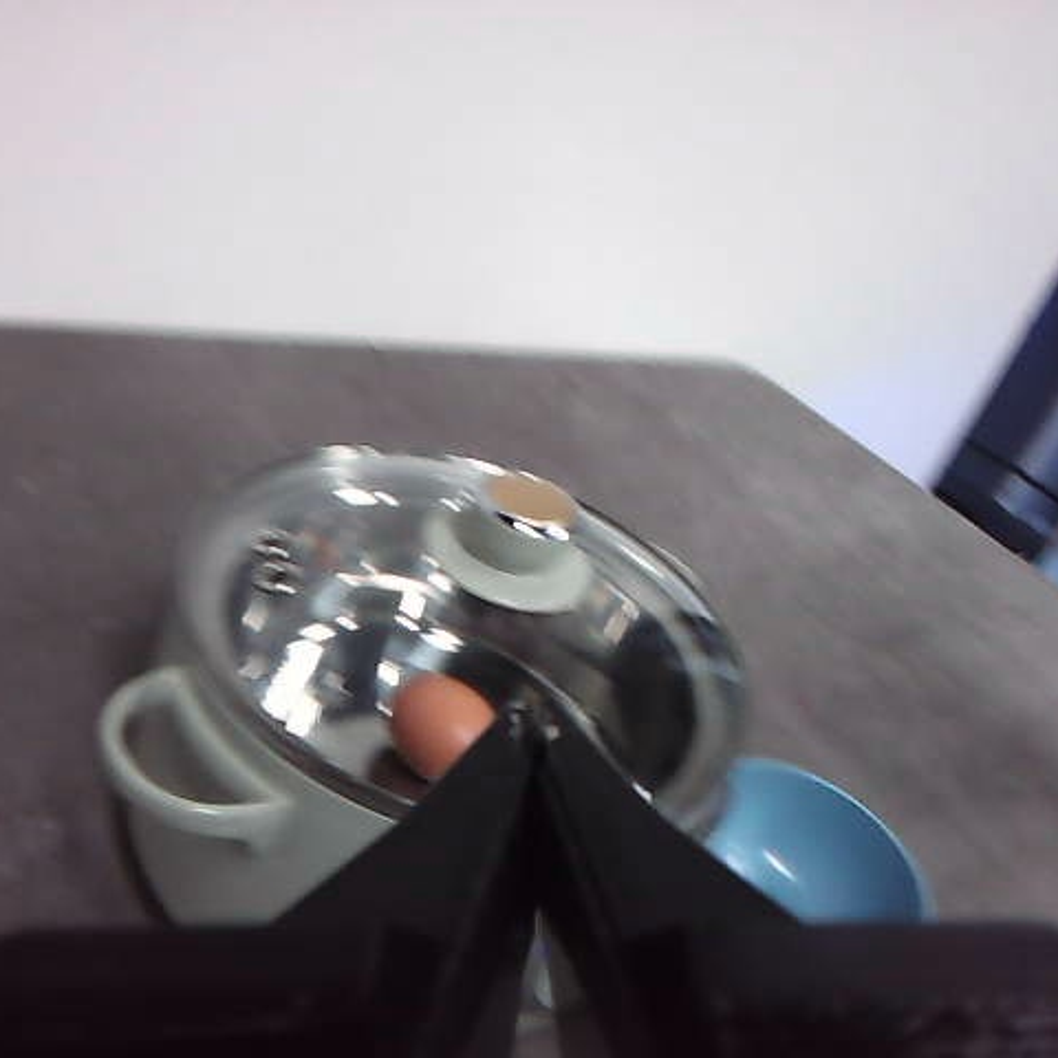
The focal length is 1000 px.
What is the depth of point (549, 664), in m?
0.497
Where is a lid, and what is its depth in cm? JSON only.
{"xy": [355, 567], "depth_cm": 44.4}
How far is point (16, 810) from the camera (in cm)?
42.7
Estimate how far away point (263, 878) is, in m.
0.337
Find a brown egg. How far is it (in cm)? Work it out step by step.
Pixel: (439, 717)
Edge pixels: (401, 752), (464, 684)
Apparent span = √((464 − 401)² + (752 − 684)²) = 93 px
True span ≈ 4.1 cm
Distance from the camera = focal length × true span ÷ apparent span = 1000 × 4.1 ÷ 93 = 44.1 cm
